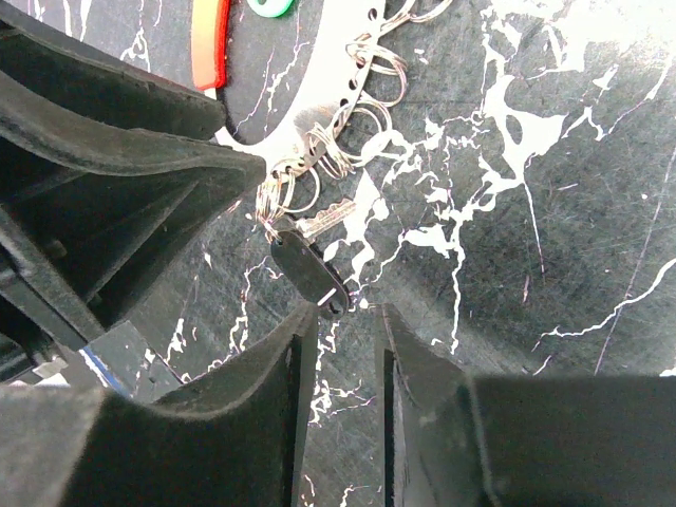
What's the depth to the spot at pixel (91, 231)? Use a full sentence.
From the lens, the spot at pixel (91, 231) is about 123 millimeters away.

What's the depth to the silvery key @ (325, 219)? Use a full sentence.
From the lens, the silvery key @ (325, 219) is about 198 millimeters away.

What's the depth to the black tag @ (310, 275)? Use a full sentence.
From the lens, the black tag @ (310, 275) is about 209 millimeters away.

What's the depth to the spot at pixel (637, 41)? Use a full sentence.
From the lens, the spot at pixel (637, 41) is about 122 millimeters away.

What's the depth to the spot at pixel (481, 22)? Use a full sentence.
From the lens, the spot at pixel (481, 22) is about 144 millimeters away.

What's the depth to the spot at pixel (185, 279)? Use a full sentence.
From the lens, the spot at pixel (185, 279) is about 269 millimeters away.

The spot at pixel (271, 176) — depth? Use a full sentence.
Measured from the camera, the spot at pixel (271, 176) is 210 millimeters away.

